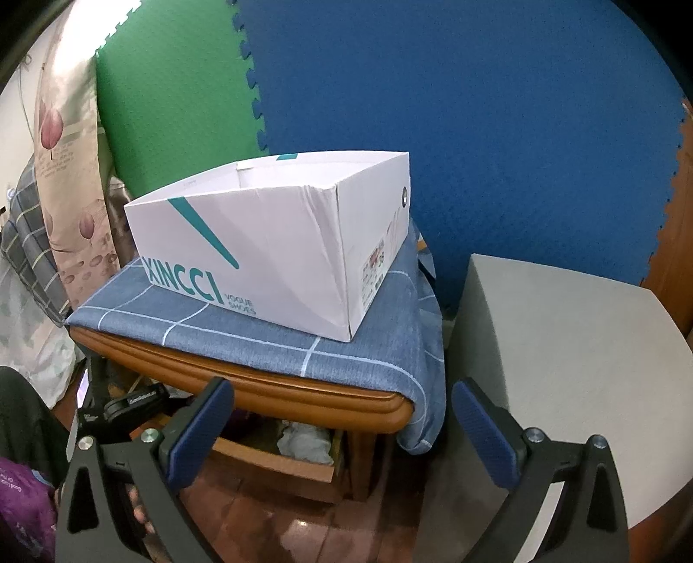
Operator: What's the depth to pixel <148, 286>? Use a full sentence.
Robot: Pixel <148, 286> lies at roughly 296 mm from the camera.
Operator: What's the camera's distance to pixel <251, 411>? Use a full sentence.
Robot: Pixel <251, 411> sits 185 mm from the camera.
Operator: how far pixel <251, 411> from pixel <384, 357>
Use a full sentence.
Robot: The distance from pixel <251, 411> to pixel <384, 357> is 109 mm.
Operator: closer to camera: pixel <408, 341> or pixel <523, 120>? Use a full sentence.
Robot: Between pixel <408, 341> and pixel <523, 120>, the lens is nearest to pixel <408, 341>.
Operator: Is pixel <384, 357> further away from the camera than pixel <161, 108>? Return a boolean.
Robot: False
